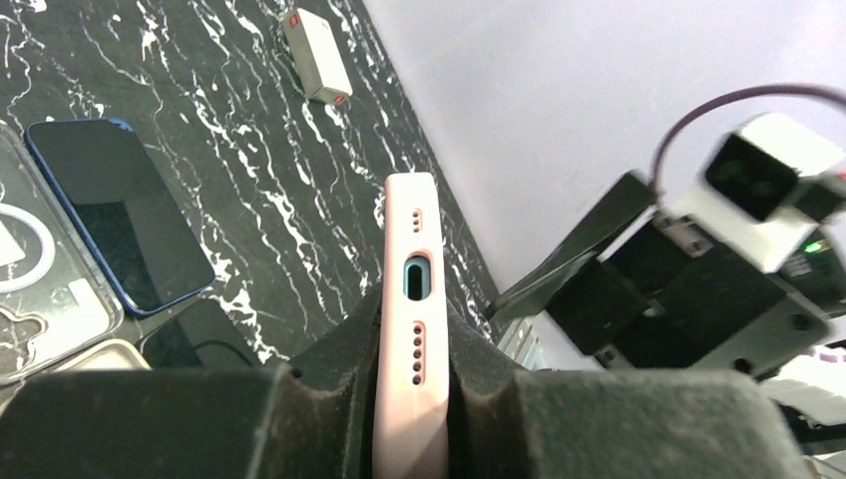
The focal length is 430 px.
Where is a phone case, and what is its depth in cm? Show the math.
Location: (412, 383)
Edge pixels: (382, 325), (446, 325)
Size in the image = 446 − 382 = 64 px
Actual size ≈ 1.1 cm
Depth = focal length × actual size / size in the image = 430 × 1.1 / 64 = 7.4 cm
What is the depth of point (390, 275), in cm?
8.2
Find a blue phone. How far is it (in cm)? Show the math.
Location: (92, 160)
Edge pixels: (69, 121), (180, 301)
Size in the image = √((180 − 69)² + (301 − 121)²) = 211 px
Actual size ≈ 14.8 cm
Depth = focal length × actual size / size in the image = 430 × 14.8 / 211 = 30.2 cm
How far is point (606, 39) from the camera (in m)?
0.64
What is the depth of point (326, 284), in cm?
45.1
